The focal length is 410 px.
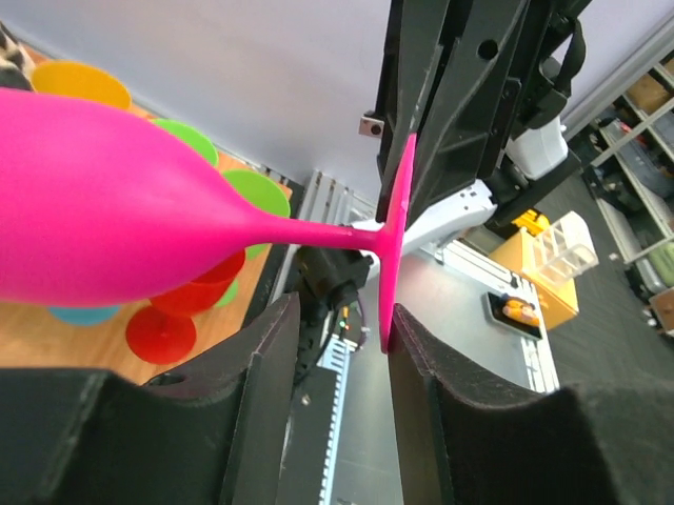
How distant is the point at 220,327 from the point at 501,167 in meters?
0.40

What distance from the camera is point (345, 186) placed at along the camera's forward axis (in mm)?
816

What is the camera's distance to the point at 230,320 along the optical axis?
1.705ft

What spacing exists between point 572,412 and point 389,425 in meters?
0.56

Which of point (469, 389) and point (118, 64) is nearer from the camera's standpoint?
point (469, 389)

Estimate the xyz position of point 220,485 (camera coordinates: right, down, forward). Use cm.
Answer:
(-2.1, 3.9, 6.8)

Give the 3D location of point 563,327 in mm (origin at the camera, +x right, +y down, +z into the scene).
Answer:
(1401, 454, 2593)

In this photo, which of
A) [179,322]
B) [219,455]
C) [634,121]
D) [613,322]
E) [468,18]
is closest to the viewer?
[219,455]

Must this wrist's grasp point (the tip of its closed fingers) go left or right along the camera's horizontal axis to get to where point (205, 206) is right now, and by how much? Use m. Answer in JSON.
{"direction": "left", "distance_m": 0.045}

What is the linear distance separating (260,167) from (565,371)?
225.1 cm

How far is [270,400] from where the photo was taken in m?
0.10

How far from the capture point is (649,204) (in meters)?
3.96

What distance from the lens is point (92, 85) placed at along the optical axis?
16.50 inches

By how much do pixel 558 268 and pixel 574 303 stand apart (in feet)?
0.68

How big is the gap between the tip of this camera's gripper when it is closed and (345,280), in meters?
0.32

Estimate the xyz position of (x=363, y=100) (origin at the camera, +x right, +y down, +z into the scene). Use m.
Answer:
(0.034, -0.260, 0.684)

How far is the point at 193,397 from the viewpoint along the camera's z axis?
2.07 inches

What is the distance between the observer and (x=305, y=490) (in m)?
0.44

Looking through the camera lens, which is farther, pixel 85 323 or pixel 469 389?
pixel 85 323

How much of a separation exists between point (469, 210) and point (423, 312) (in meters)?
0.27

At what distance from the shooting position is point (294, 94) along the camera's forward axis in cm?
69.0

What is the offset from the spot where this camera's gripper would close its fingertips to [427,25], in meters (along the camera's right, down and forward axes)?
(0.035, -0.112, 0.016)

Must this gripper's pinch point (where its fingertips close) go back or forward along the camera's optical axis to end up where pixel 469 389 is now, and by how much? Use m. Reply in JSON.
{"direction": "back", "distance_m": 0.079}

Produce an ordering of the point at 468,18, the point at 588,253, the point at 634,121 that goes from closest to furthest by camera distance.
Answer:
the point at 468,18 < the point at 588,253 < the point at 634,121

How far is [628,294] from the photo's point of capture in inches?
137.85

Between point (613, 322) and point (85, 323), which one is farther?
point (613, 322)

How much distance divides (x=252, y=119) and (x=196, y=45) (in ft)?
0.47
